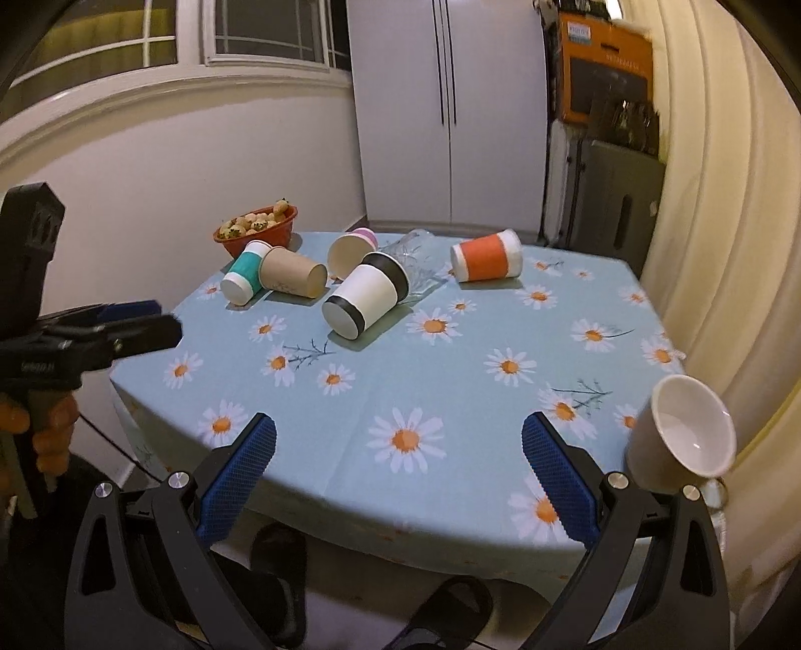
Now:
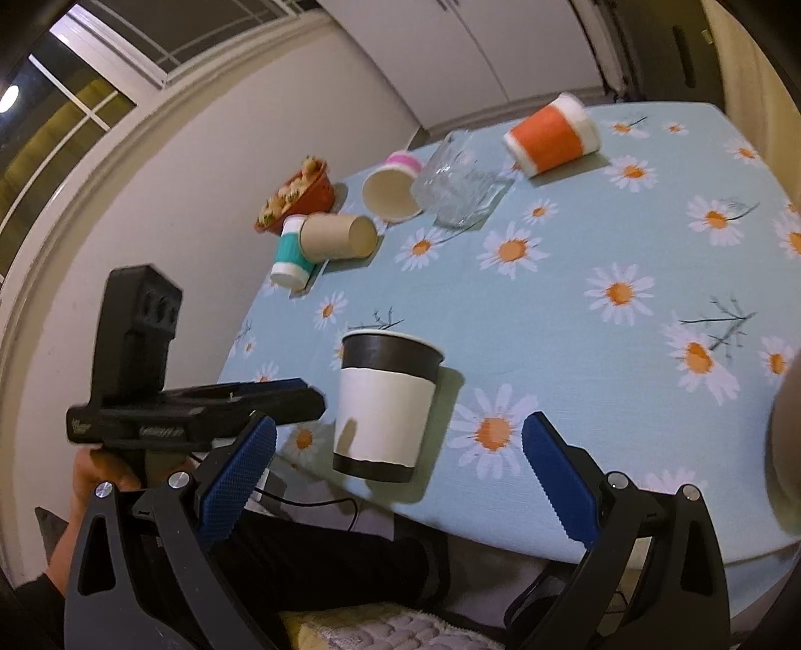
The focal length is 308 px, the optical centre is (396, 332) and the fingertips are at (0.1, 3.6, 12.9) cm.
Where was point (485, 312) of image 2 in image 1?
[406, 360]
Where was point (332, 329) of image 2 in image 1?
[267, 344]
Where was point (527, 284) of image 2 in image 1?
[442, 349]
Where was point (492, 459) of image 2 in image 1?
[403, 458]
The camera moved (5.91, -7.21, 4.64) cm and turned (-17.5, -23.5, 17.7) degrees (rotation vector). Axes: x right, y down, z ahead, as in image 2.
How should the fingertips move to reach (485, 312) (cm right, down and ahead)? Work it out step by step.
Same point in image 1: (406, 360)
Lens distortion: small
With the camera's turn undone = (406, 360) rotated by (17.5, 23.5, -17.7) degrees = (536, 236)
Shift in y = 236 − 312 = -76 px
Pixels from centre = 236 − 332 = -96 px
Depth = (focal length × move down − pixels from centre × move ahead) ÷ shift = (308 × (-7.21) − (-96) × 4.64) ÷ (-76) = (-2220.68 − (-445.44)) ÷ (-76) = -1775.24 ÷ (-76) = 23.4 cm
Right of the camera ≈ 7.0 cm
Down from the camera ≈ -1.5 cm
Offset = (right, down, depth) − fingertips = (7.0, -1.5, 23.4) − (0.1, 3.6, 12.9) = (6.9, -5.1, 10.5) cm
Between the fingers? no
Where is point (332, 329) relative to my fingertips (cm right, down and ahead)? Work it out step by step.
Same point in image 1: (267, 344)
Lens distortion: too large to triangulate
Estimated depth ≈ 34.2 cm
Right of the camera = (x − centre x) × depth ÷ focal length = (332 − 396) × 34.2 ÷ 308 = -7.1 cm
Down from the camera = (y − centre y) × depth ÷ focal length = (329 − 332) × 34.2 ÷ 308 = -0.3 cm
Offset = (right, down, depth) − fingertips = (-7.1, -0.3, 34.2) − (0.1, 3.6, 12.9) = (-7.2, -3.9, 21.3) cm
Between the fingers? no
